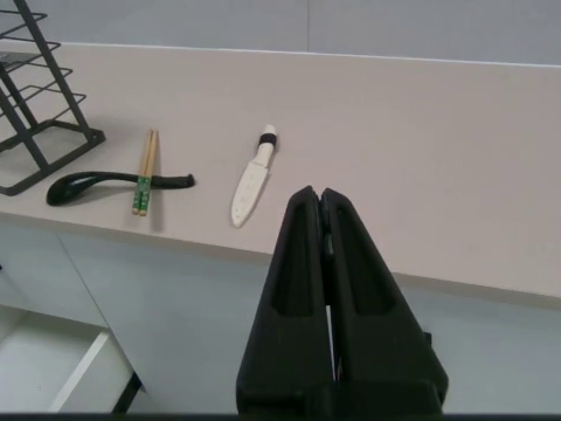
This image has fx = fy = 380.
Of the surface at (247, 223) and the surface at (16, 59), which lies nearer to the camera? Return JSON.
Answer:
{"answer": "surface at (247, 223)"}
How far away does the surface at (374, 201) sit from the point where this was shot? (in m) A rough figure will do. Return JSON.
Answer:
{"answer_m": 0.42}
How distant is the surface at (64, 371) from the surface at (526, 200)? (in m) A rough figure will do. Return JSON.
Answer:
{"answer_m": 0.81}
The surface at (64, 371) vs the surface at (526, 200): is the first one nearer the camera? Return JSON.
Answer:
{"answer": false}
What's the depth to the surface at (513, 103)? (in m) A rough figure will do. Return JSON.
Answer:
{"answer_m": 0.60}
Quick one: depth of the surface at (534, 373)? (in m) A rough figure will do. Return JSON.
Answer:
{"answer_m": 0.39}
